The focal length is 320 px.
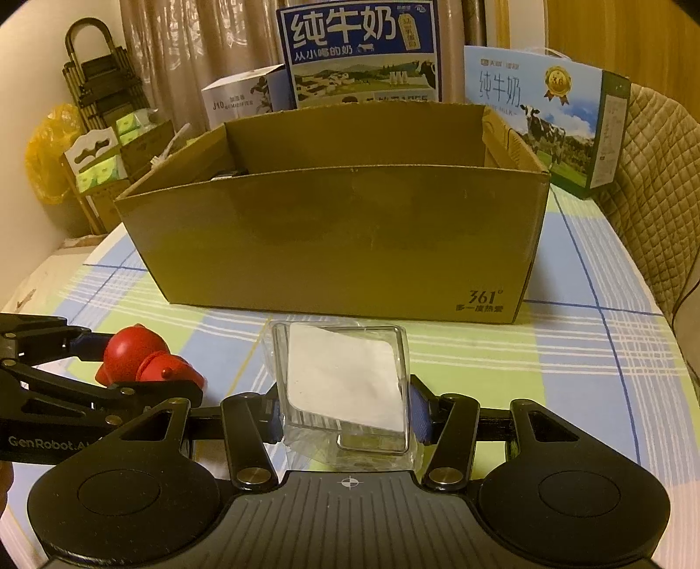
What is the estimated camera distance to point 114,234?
472 millimetres

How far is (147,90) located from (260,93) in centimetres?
169.7

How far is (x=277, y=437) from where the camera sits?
0.314 feet

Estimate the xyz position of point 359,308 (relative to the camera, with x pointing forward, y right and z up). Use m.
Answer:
(0.258, 0.008, -0.004)

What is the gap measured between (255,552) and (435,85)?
0.54 meters

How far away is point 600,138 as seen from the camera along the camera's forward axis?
0.31m

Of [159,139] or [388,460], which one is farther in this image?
[159,139]

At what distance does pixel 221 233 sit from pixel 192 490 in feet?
0.69

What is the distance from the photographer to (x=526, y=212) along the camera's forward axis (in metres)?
0.17

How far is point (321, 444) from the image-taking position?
4.56 inches

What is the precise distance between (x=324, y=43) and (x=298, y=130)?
0.488 feet

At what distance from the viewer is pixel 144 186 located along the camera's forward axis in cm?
25.6

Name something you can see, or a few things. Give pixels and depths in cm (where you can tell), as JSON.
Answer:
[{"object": "checked tablecloth", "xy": [590, 350], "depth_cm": 21.1}, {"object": "open cardboard box", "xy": [341, 236], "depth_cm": 21.1}, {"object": "quilted chair", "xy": [656, 184]}]

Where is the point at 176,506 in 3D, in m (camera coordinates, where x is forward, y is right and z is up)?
(0.044, -0.031, -0.036)

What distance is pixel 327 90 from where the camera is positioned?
0.40 m

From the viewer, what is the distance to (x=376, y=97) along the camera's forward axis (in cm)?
41.2

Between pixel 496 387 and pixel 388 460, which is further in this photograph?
pixel 496 387

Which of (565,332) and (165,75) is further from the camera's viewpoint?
(165,75)
